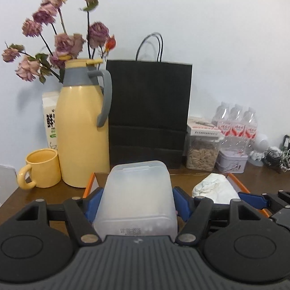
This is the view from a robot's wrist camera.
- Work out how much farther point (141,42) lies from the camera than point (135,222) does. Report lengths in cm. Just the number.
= 40.5
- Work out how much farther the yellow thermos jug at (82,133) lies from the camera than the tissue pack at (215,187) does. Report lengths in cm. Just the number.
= 13.6
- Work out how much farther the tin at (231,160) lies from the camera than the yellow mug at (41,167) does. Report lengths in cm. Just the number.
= 14.9
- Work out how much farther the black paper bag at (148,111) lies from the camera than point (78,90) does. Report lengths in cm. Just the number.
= 15.0
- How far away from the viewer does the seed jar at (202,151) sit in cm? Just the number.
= 50.1
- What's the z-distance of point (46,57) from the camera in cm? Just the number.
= 41.1
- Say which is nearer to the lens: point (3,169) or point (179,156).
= point (179,156)
